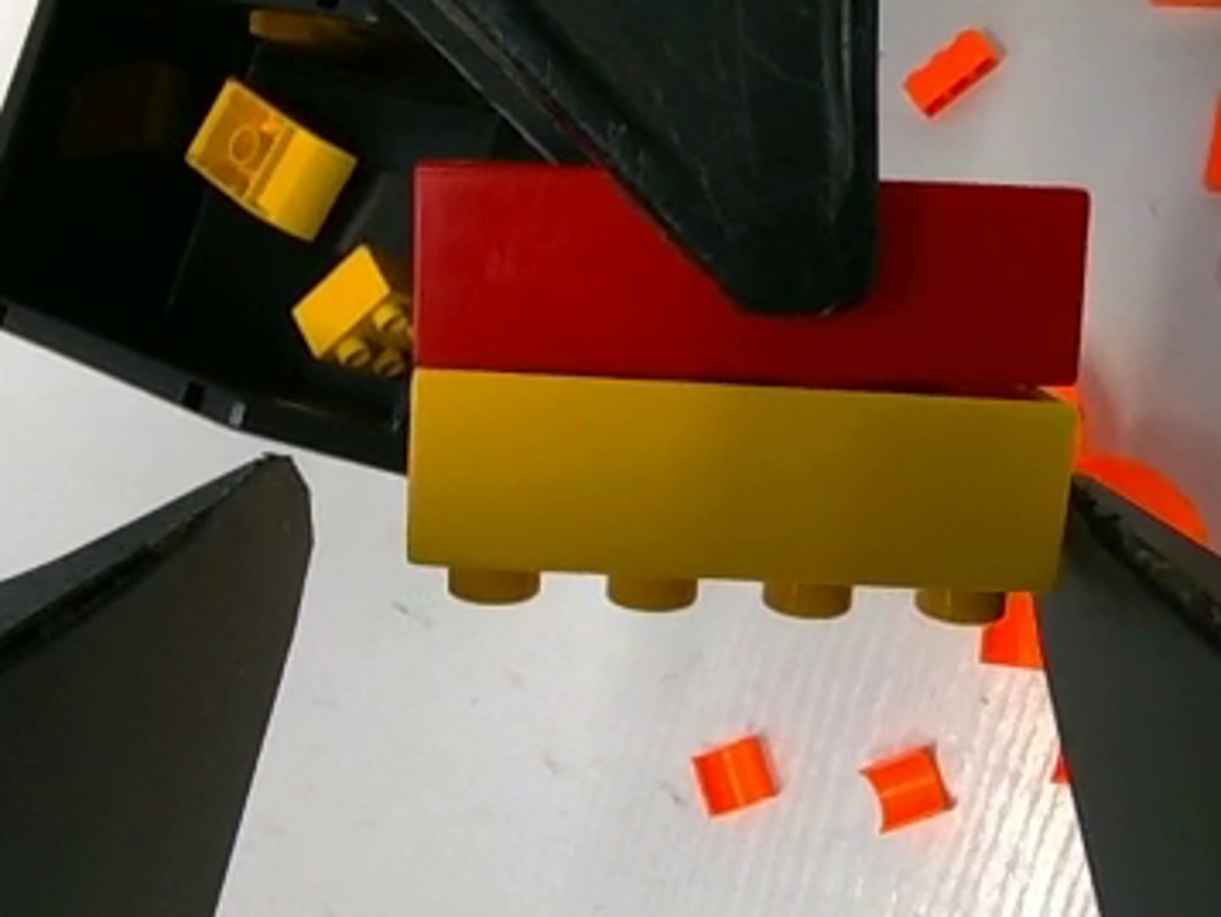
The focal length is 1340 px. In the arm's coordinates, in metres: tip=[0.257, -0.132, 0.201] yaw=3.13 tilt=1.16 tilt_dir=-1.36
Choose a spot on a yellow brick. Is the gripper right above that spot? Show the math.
Yellow brick: at (610, 477)
Going straight down, the gripper lands at: (664, 499)
Error right in the picture ~ 0.009 m, after correcting for the viewing angle (in raw pixels, the point is left of the landing spot)
Error up in the picture ~ -0.001 m
Picture right, in the arm's axes = (cos(yaw), sin(yaw)) = (cos(3.13), sin(3.13)) = (-1.000, 0.012)
Picture up, in the arm's axes = (-sin(yaw), cos(yaw)) = (-0.012, -1.000)
Move = error right * picture right + error up * picture up = 0.009 * (-1.000, 0.012) + (-0.001) * (-0.012, -1.000) = (-0.009, 0.001) m
Target = tip + move = (0.257, -0.132) + (-0.009, 0.001) = (0.248, -0.131) m
Length of the move = sqrt((-0.009)**2 + 0.001**2) = 0.009 m
Lined up (within 0.02 m)? 0.009 < 0.02, so yes
